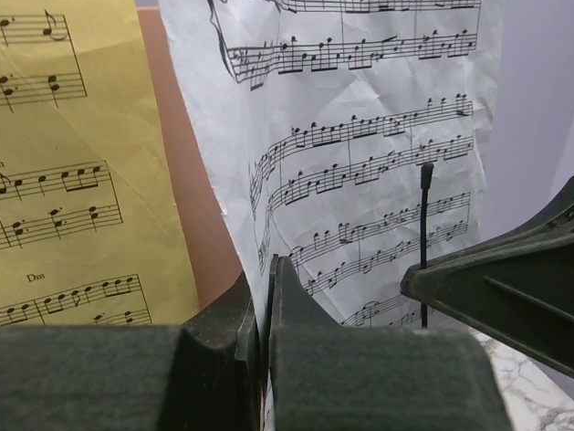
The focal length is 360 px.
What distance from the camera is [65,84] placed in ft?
0.343

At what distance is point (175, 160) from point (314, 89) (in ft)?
0.196

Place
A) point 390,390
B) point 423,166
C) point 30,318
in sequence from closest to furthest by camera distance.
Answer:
point 390,390 < point 30,318 < point 423,166

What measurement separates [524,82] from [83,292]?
0.801 m

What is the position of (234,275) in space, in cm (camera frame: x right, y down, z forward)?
(-2.3, 2.6, 15.8)

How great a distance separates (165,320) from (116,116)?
7.8cm

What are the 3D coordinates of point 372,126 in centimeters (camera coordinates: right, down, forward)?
(4.1, -4.2, 17.0)

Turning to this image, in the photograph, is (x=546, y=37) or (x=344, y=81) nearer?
(x=344, y=81)

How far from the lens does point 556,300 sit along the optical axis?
0.158 m

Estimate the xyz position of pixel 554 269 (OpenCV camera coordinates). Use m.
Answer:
(0.120, 0.024, 0.157)

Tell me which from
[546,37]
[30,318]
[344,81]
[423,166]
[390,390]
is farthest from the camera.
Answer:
[546,37]

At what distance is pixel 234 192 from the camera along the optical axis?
7.9 cm

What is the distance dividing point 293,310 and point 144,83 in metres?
0.084

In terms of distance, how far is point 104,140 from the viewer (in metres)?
0.114

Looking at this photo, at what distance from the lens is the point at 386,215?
0.630ft

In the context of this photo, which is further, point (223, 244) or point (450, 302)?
point (450, 302)

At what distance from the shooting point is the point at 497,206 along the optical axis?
2.461 ft

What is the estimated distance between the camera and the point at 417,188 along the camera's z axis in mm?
197

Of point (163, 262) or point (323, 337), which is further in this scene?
point (163, 262)

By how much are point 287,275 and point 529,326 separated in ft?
0.410

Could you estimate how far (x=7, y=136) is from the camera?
0.337 feet

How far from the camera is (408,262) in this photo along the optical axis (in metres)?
0.213

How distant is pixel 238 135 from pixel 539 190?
85.7 centimetres
